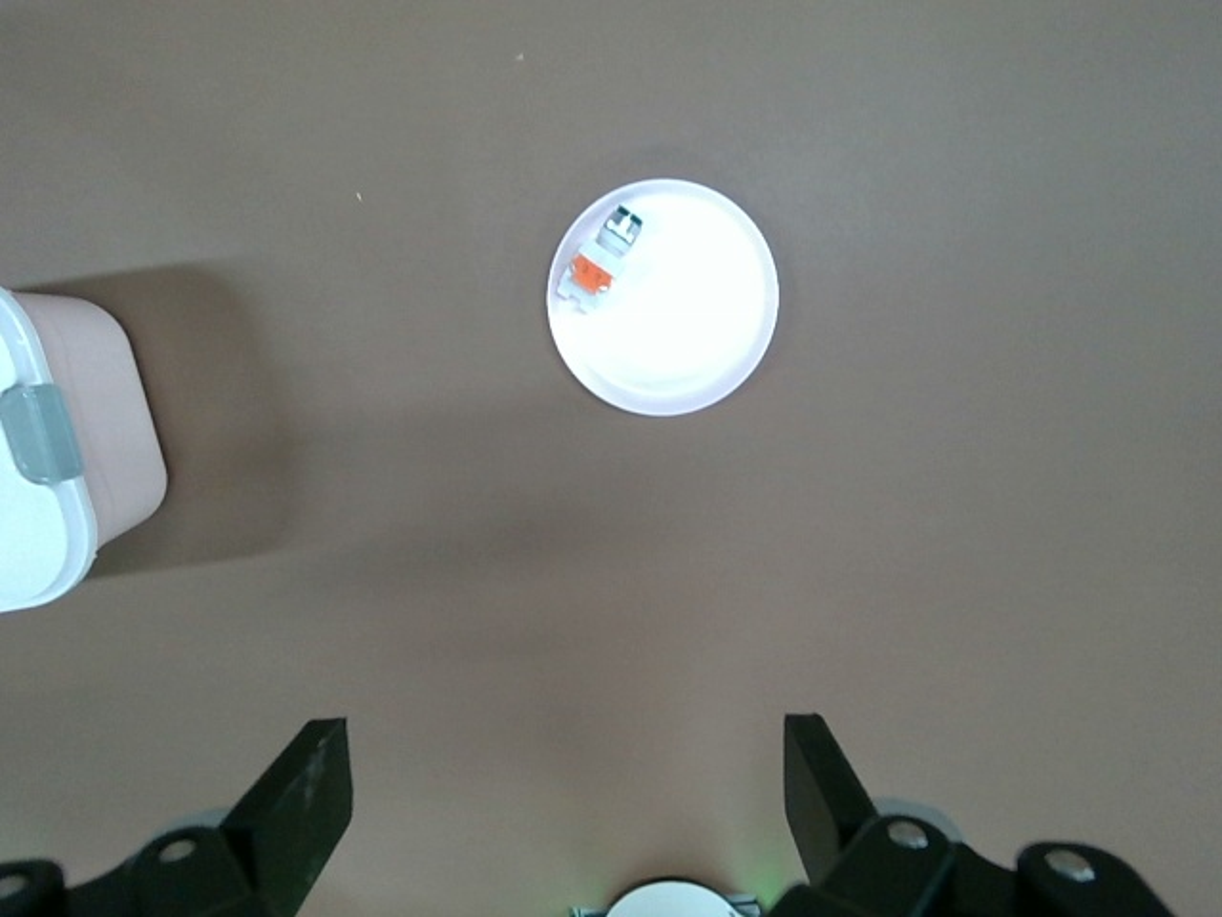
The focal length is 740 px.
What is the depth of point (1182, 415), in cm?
61.6
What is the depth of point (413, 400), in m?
0.631
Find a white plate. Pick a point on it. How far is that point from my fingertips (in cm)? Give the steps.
Where the fingertips would meet: at (566, 730), depth: about 16.4 cm
White plate: at (676, 335), depth: about 61.1 cm
Ahead = object depth - fingertip depth = 61.1 - 16.4 = 44.7 cm
Right of the fingertips: about 6.2 cm
Down from the fingertips: about -16.4 cm
Distance = sqrt(ahead^2 + right^2 + down^2) = sqrt(44.7^2 + 6.2^2 + (-16.4)^2) = 48.0 cm
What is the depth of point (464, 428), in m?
0.636
